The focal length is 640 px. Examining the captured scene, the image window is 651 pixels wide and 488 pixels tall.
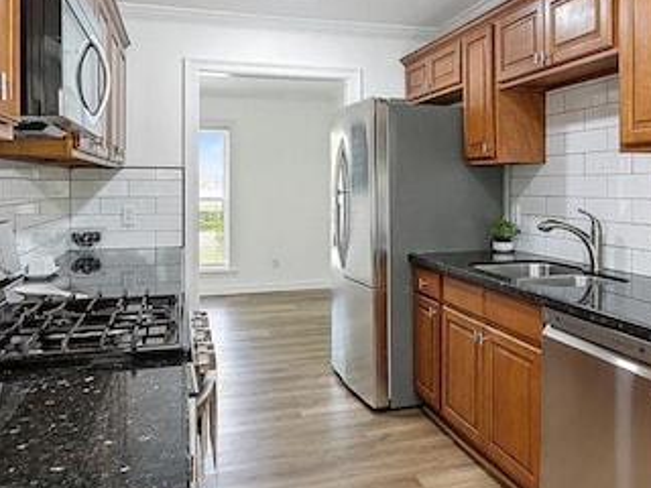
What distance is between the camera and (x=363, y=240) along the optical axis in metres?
3.84

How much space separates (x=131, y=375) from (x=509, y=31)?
2.45 m

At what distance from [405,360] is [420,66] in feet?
6.28

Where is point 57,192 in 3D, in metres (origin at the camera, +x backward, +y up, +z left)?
(-3.87, 0.32, 1.54)

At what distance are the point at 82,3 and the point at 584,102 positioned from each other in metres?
2.30

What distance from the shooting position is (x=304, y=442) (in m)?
3.41

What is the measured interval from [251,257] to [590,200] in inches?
213

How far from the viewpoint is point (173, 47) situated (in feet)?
13.7

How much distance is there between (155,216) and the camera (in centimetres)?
422

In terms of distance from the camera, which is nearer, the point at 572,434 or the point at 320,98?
the point at 572,434

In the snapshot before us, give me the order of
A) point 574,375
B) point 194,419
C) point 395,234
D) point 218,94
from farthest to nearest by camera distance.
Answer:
point 218,94 > point 395,234 > point 574,375 > point 194,419

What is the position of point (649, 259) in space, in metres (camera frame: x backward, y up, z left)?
(-2.64, -0.07, -1.40)

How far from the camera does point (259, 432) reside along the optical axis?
3553 millimetres

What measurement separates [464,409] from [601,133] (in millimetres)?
1494

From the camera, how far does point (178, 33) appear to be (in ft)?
13.7

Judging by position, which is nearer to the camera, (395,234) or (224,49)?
(395,234)

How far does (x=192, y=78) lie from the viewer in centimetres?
422

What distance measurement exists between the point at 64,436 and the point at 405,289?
263 centimetres

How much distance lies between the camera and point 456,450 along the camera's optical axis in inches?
127

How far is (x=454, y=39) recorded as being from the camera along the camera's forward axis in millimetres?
3611

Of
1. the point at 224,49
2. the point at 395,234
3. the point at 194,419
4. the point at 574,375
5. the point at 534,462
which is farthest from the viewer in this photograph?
the point at 224,49

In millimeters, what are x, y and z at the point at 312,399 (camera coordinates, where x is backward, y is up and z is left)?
(-4050, -947, 64)

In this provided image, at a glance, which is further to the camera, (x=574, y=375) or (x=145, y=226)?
(x=145, y=226)
